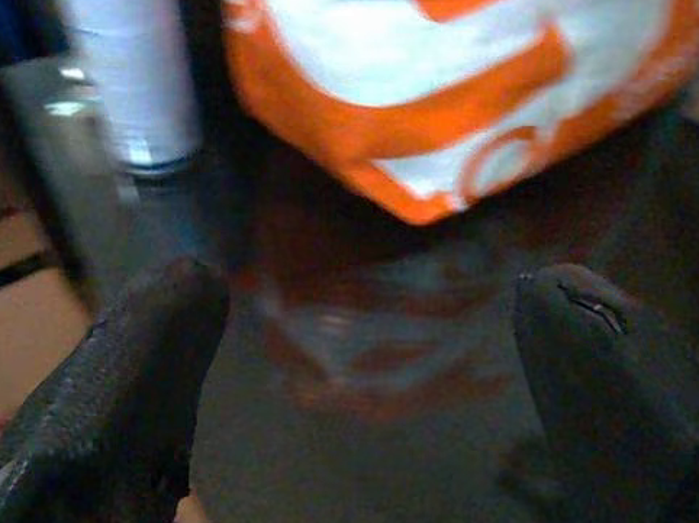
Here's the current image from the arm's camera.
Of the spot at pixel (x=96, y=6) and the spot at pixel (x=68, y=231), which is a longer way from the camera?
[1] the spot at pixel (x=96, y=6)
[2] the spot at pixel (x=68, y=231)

[2]

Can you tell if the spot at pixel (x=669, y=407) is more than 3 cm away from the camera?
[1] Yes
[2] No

[1]

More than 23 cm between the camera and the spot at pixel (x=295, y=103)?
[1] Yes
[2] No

[1]

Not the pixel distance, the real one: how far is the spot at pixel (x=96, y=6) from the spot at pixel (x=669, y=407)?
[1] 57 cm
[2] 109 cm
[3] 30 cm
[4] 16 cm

[3]

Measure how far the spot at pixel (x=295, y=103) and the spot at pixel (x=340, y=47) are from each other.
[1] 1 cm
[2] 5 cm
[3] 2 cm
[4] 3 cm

[2]

